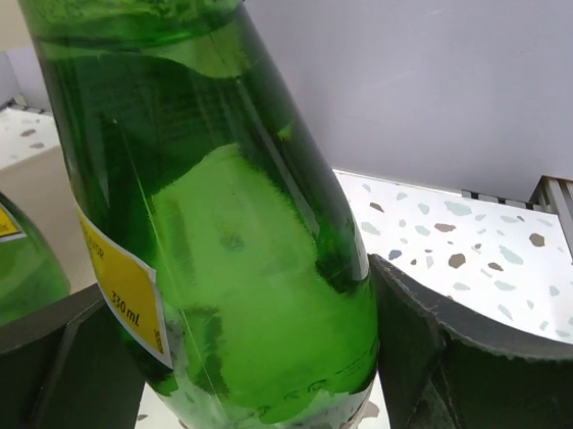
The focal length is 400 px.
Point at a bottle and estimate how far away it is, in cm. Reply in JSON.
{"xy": [230, 260], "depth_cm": 7.6}
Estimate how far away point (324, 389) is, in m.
0.094
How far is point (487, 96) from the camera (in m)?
0.414
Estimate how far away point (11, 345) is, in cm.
7.0
